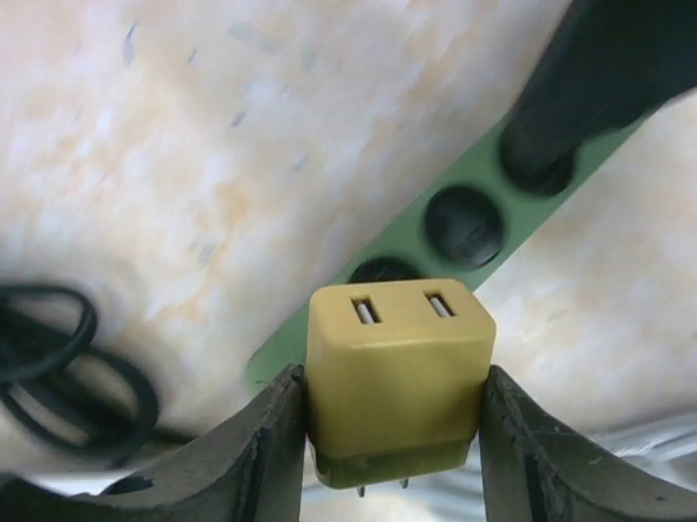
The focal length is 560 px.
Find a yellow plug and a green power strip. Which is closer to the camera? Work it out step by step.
Yellow plug: pixel (399, 334), depth ≈ 11.6 cm
Green power strip: pixel (528, 208), depth ≈ 24.0 cm
Depths: 11.6 < 24.0
Closer to the camera: yellow plug
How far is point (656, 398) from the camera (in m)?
0.277
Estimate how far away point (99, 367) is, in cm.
24.0
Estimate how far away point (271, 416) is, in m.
0.106
